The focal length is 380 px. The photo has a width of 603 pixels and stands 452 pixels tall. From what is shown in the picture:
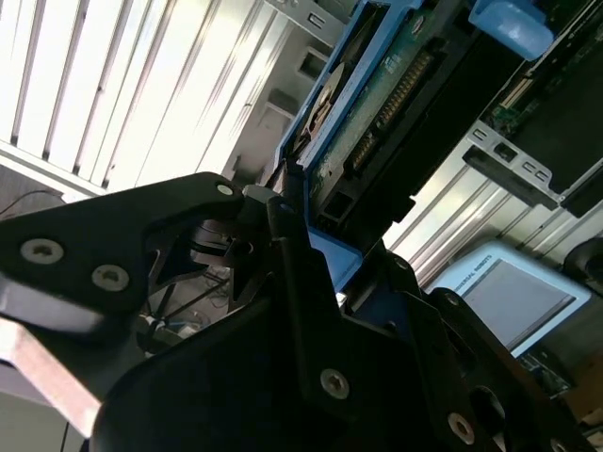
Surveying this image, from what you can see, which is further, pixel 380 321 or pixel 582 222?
pixel 582 222

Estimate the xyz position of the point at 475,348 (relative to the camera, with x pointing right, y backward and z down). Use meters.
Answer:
(0.049, -0.104, 0.035)

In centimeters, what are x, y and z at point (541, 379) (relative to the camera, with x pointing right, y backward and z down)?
(121.2, -185.4, 77.7)

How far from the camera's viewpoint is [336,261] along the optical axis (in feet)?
0.419

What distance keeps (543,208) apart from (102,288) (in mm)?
589

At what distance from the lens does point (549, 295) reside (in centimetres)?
56.3

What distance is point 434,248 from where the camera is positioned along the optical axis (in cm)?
55.8

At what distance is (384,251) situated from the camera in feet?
0.430

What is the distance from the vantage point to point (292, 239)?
0.323 ft

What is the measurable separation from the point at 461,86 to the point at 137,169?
18.82 inches

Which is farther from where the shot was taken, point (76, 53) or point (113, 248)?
point (76, 53)

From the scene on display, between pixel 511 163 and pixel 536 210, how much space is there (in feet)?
0.913

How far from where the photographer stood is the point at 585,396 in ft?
5.935

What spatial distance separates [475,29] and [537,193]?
0.947 feet

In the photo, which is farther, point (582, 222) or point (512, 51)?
point (582, 222)

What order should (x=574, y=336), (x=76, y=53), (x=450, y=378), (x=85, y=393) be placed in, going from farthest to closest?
(x=574, y=336), (x=76, y=53), (x=450, y=378), (x=85, y=393)

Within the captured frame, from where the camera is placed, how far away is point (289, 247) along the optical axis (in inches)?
3.71

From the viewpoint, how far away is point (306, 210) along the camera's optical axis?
0.444 ft

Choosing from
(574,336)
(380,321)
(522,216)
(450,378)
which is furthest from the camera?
(574,336)

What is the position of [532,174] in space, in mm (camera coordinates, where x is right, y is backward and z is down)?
(189, -301, -40)

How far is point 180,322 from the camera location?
1.796 meters

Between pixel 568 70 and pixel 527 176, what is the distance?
0.195 meters

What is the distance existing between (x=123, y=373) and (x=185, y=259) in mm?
43
